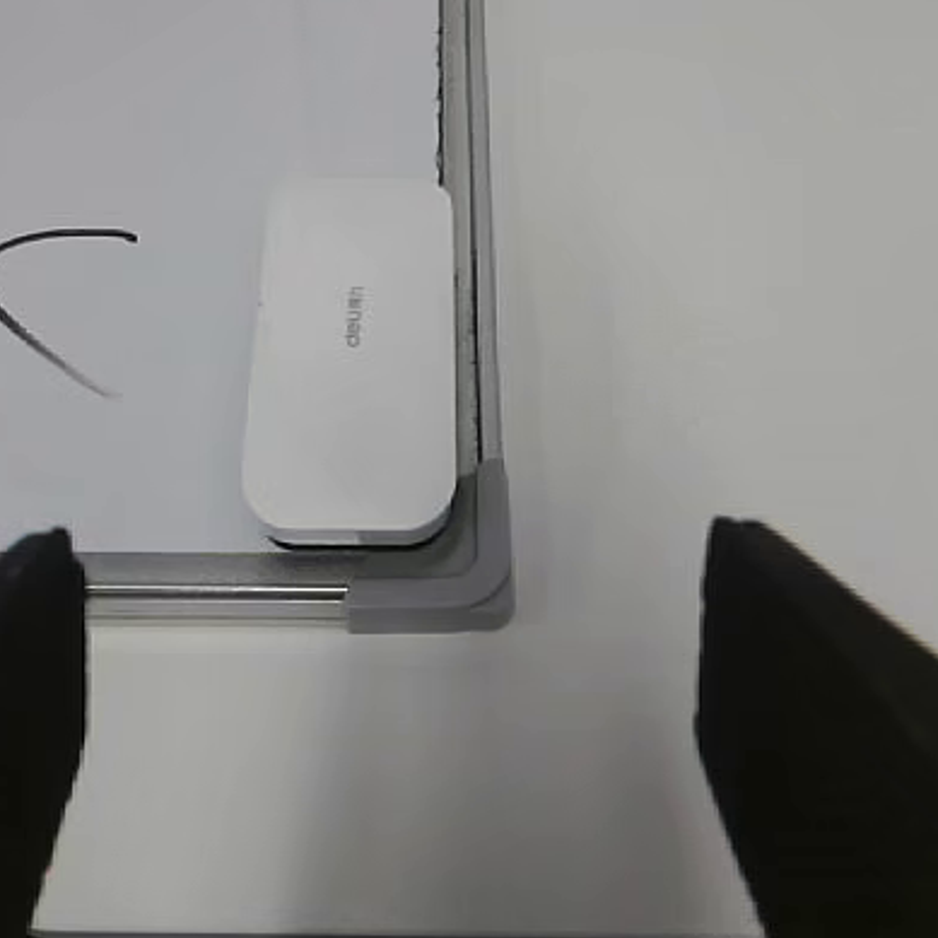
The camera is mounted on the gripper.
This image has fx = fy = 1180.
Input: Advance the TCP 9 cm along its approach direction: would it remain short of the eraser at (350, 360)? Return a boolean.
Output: true
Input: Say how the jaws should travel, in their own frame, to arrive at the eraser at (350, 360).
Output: 0.7 cm to the left / 7.3 cm down / 22.2 cm forward
